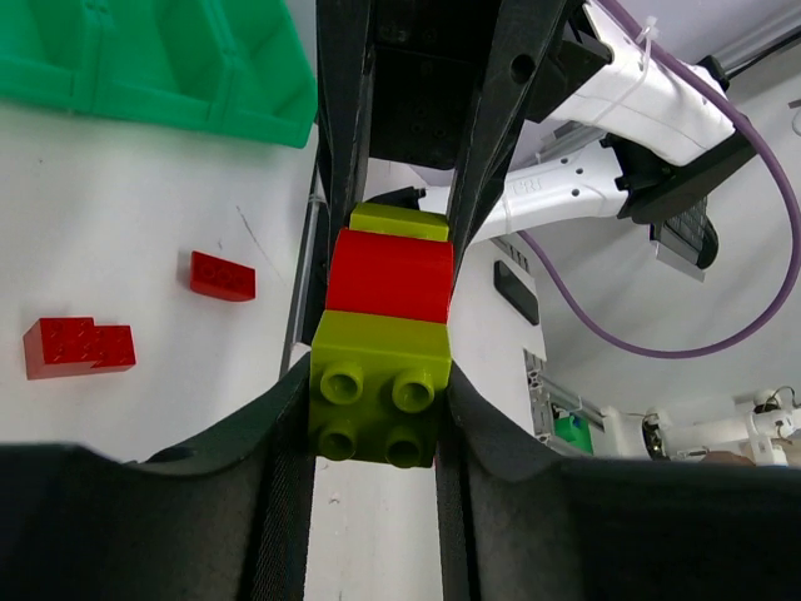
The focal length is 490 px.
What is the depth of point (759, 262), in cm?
114.5
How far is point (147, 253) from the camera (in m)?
0.421
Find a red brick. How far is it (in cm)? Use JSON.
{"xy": [389, 276], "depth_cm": 12.4}
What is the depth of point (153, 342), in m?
0.397
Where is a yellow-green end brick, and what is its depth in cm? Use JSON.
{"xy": [379, 391], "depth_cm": 11.1}
